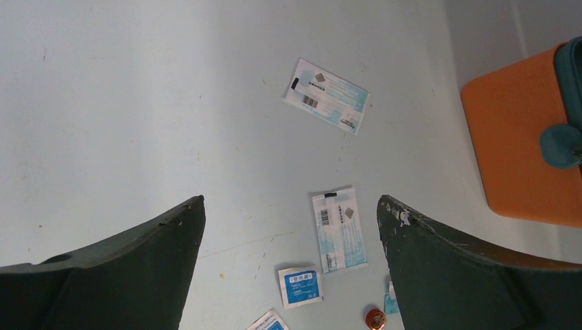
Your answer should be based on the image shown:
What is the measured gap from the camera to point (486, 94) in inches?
15.52

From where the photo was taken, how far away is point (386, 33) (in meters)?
0.404

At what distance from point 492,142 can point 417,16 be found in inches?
8.15

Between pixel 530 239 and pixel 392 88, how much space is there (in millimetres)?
334

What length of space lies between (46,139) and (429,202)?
45.8 cm

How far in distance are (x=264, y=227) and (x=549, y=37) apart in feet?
1.866

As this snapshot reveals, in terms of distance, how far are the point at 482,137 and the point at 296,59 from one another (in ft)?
0.938

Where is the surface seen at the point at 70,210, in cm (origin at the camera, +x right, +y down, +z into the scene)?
(-22.2, 4.4, 29.1)

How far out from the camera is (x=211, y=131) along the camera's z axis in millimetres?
332

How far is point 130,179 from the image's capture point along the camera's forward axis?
1.008 feet

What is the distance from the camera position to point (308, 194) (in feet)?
1.188

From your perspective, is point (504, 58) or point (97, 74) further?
point (504, 58)

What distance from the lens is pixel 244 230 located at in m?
0.339

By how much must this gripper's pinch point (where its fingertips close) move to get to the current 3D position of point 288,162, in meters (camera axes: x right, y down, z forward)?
(-0.004, -0.022, 0.207)

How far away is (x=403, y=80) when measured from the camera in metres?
0.408

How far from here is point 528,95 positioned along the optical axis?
0.344m

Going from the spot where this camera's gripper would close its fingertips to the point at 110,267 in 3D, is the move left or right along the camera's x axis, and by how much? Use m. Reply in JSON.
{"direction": "left", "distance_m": 0.044}

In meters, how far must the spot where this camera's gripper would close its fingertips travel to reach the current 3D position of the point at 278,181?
0.203

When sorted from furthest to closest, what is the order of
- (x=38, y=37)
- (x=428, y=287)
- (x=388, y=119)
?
(x=388, y=119) > (x=38, y=37) > (x=428, y=287)

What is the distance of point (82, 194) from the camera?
11.58 inches

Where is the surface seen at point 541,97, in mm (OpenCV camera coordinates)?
(281, -76, 331)

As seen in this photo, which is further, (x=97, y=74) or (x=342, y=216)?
(x=342, y=216)

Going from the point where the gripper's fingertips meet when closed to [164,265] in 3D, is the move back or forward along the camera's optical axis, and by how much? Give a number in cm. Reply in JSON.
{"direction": "back", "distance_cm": 4.7}

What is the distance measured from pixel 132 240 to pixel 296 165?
0.277 metres

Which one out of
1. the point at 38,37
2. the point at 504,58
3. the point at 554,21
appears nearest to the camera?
the point at 38,37

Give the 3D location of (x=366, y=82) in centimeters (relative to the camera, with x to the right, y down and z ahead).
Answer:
(9.7, -11.0, 39.1)

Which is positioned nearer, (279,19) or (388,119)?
(279,19)
